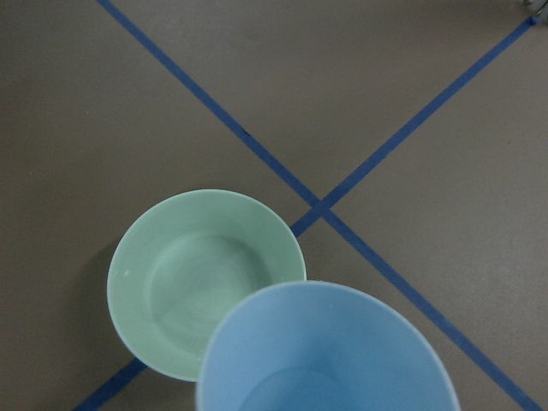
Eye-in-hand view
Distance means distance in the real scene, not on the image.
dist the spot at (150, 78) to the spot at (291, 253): 220 mm
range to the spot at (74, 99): 344 mm
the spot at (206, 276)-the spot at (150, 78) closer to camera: The spot at (206, 276)
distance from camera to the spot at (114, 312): 230 mm
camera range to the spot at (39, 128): 328 mm
